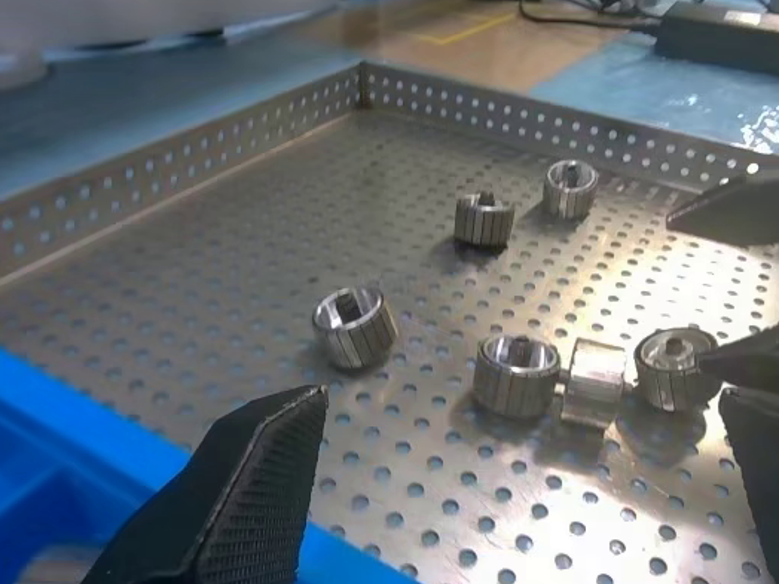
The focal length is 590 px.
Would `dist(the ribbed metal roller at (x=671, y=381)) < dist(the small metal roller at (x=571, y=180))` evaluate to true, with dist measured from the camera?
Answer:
yes
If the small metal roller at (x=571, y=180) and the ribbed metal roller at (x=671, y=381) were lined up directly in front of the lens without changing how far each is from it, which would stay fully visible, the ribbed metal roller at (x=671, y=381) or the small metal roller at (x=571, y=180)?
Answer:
the ribbed metal roller
